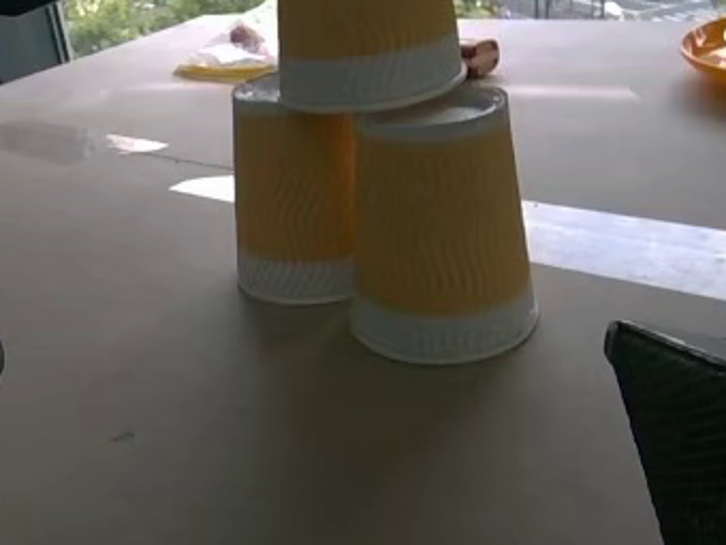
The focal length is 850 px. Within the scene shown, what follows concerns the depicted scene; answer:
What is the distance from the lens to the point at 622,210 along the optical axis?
0.402 metres

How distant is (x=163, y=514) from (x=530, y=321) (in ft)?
0.469

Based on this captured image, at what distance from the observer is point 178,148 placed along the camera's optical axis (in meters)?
0.558

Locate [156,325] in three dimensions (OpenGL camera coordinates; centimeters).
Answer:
(-8.4, -2.3, -34.1)

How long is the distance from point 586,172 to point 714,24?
0.788 ft

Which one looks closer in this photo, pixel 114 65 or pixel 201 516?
pixel 201 516

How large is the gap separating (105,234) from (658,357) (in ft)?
1.241

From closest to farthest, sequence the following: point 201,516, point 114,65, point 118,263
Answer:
point 201,516 → point 118,263 → point 114,65

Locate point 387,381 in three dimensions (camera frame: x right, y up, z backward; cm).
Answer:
(0.7, -3.7, -28.9)

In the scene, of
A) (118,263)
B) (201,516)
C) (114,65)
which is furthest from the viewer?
(114,65)

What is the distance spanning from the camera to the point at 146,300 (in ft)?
1.187

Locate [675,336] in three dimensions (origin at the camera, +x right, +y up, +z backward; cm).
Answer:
(3.3, -0.7, -9.7)

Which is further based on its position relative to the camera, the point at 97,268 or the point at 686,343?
the point at 97,268

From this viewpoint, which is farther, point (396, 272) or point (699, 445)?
point (396, 272)

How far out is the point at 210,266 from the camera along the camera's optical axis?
1.268 feet

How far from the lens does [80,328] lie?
34.6cm

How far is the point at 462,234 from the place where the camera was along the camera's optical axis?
0.977 feet

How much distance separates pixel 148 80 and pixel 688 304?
0.553 metres

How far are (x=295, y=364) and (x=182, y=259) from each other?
11.7cm

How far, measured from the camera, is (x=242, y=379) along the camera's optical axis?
299mm

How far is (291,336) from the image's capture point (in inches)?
12.70

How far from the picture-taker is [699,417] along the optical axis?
89mm

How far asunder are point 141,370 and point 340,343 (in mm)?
75
